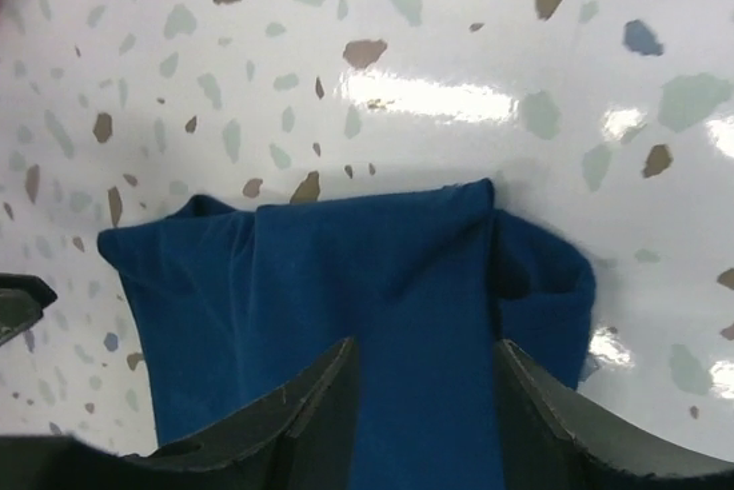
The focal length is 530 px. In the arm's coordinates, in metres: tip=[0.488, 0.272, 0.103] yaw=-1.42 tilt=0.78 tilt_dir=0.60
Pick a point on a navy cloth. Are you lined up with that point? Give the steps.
Navy cloth: pixel (425, 274)
Going straight down, the gripper lands at: (483, 309)
Error right in the image: about -0.023 m
Error up in the image: about 0.013 m
Image right, in the arm's axes = (cos(yaw), sin(yaw)) = (cos(-1.42), sin(-1.42)) = (0.150, -0.989)
Image up, in the arm's axes = (-sin(yaw), cos(yaw)) = (0.989, 0.150)
Move = error right * image right + error up * image up = -0.023 * (0.150, -0.989) + 0.013 * (0.989, 0.150) = (0.009, 0.025) m
Target = tip + move = (0.488, 0.272) + (0.009, 0.025) = (0.497, 0.297) m
Length of the move = sqrt(0.009^2 + 0.025^2) = 0.027 m
Lined up (within 0.02 m)? 0.027 >= 0.02, so no
